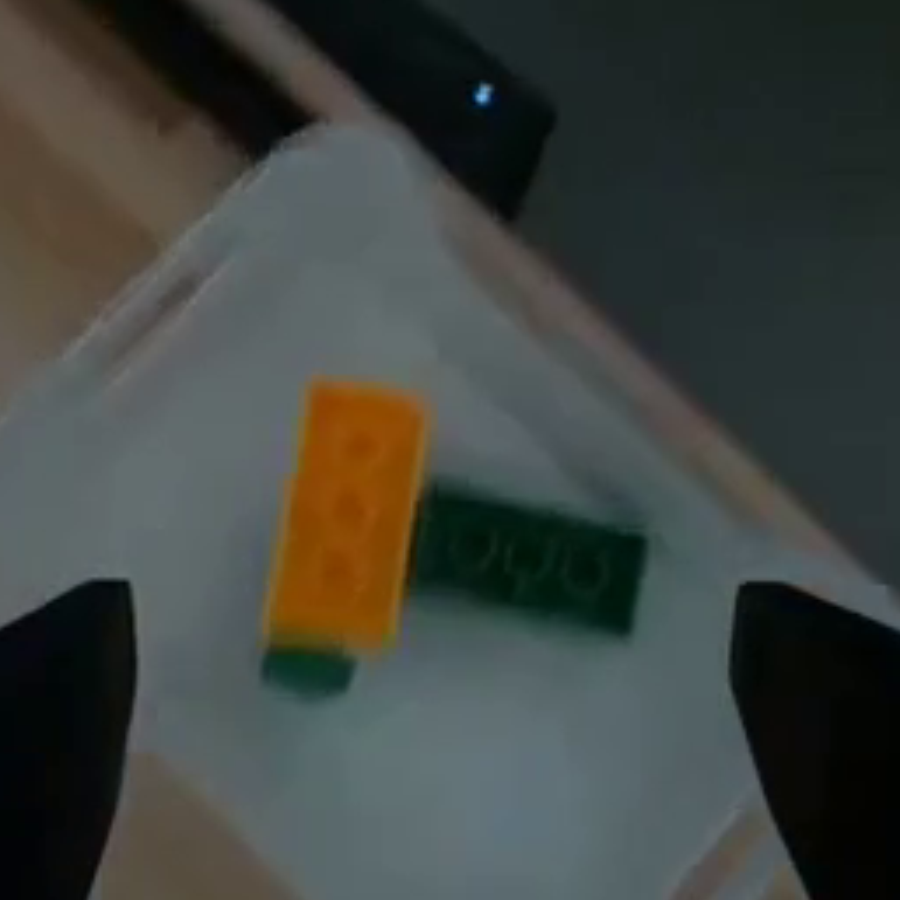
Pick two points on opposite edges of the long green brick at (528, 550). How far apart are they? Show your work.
True size ≈ 2.8 cm
Endpoints: (517, 610), (537, 510)
Apparent size = √((537 − 517)² + (610 − 510)²) = 102 px
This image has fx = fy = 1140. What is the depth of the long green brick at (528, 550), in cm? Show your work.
Depth = focal length × true size ÷ apparent size = 1140 × 2.8 ÷ 102 = 31.3 cm
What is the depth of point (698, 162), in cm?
133.7
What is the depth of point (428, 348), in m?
0.346
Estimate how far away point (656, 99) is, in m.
1.351
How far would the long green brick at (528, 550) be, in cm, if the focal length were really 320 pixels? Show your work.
Depth = focal length × true size ÷ apparent size = 320 × 2.8 ÷ 102 = 8.8 cm
